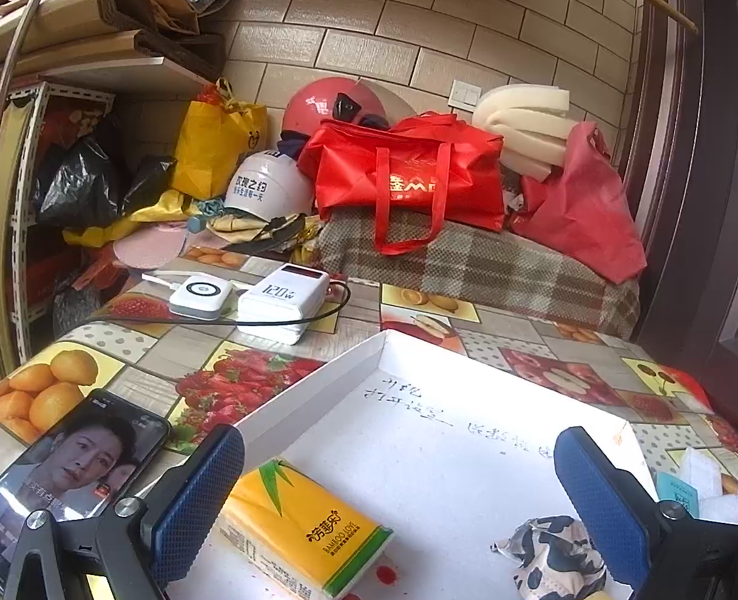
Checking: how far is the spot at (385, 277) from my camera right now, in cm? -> Maybe 74.6 centimetres.
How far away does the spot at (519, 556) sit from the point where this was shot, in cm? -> 15.2 centimetres.
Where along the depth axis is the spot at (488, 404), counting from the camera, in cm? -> Depth: 31.0 centimetres.
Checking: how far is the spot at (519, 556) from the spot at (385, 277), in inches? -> It's about 24.5 inches.
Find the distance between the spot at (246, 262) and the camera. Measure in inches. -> Around 22.4 inches.
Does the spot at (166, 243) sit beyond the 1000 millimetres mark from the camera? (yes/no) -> No.
